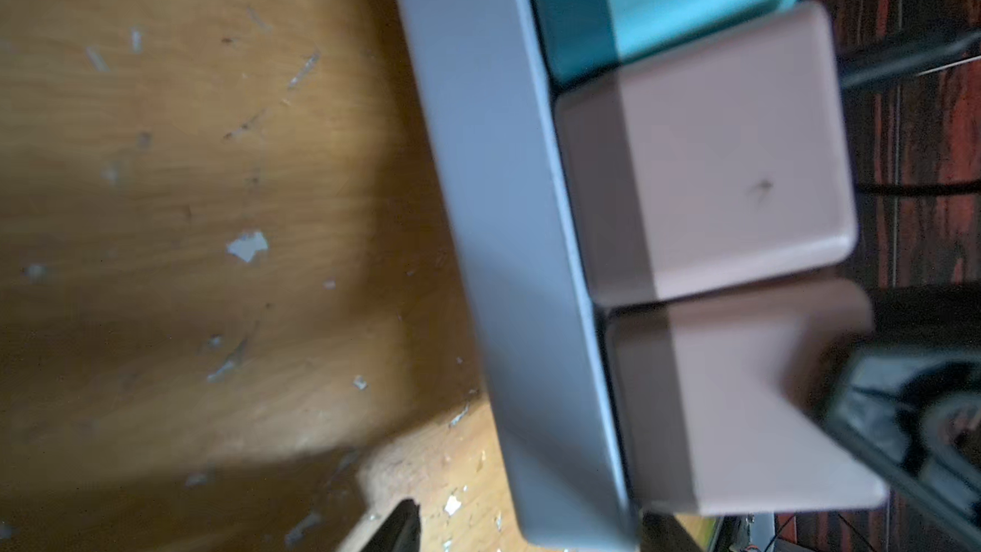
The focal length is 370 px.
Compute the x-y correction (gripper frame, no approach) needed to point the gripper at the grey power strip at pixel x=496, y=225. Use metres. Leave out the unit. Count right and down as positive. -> (-0.005, -0.067)
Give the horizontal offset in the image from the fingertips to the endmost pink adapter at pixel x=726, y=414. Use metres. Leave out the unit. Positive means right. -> 0.038
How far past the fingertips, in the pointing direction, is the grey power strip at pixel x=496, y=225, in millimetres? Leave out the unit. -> 10
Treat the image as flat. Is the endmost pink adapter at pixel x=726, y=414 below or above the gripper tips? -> Above.
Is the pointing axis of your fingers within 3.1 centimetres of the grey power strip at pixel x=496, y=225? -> No.
